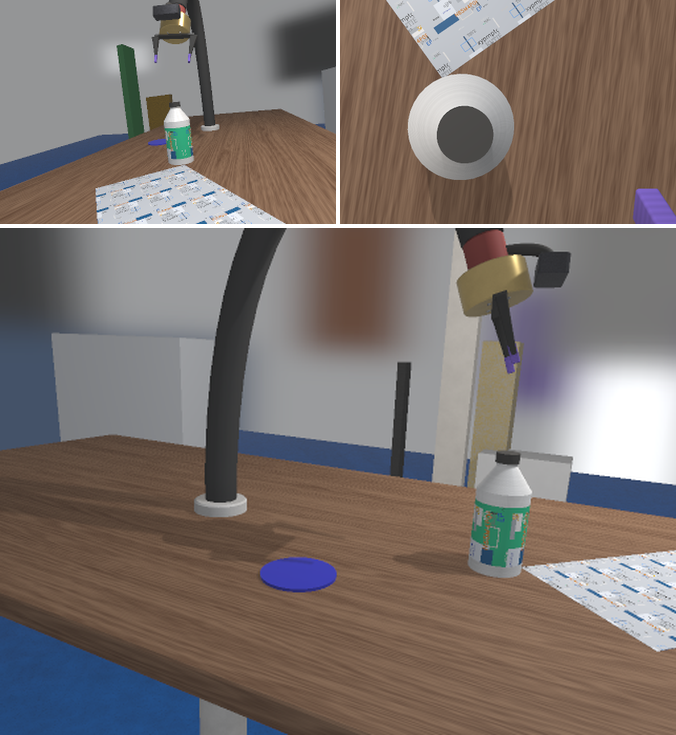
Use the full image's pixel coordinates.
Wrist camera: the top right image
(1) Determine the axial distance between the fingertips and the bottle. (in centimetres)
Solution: about 10.3 centimetres
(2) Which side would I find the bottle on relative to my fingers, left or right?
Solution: left
